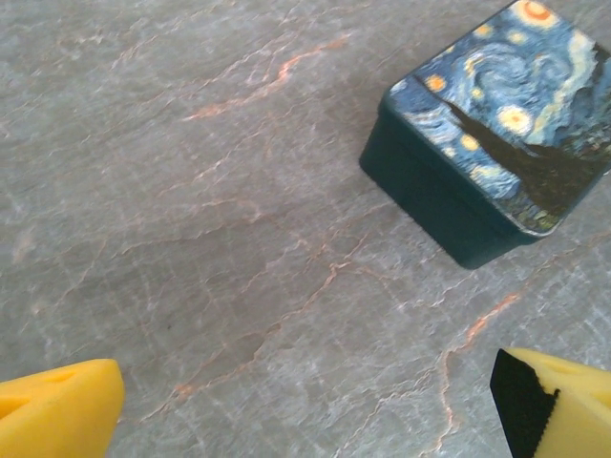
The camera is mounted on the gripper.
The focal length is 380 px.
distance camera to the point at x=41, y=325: 23.0 centimeters
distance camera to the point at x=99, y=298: 24.0 centimeters
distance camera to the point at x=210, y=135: 29.6 centimeters
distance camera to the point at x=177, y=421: 21.8 centimeters
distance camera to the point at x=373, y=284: 26.2 centimeters
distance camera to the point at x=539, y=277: 27.8 centimeters
